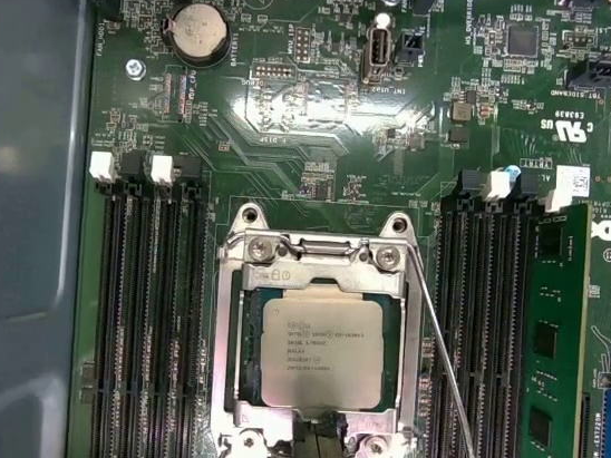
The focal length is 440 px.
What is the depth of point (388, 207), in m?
0.167
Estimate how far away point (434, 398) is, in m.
0.165
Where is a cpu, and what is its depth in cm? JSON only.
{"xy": [320, 349], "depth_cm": 15.7}
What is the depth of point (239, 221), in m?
0.165
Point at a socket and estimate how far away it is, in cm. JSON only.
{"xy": [225, 321], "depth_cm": 16.3}
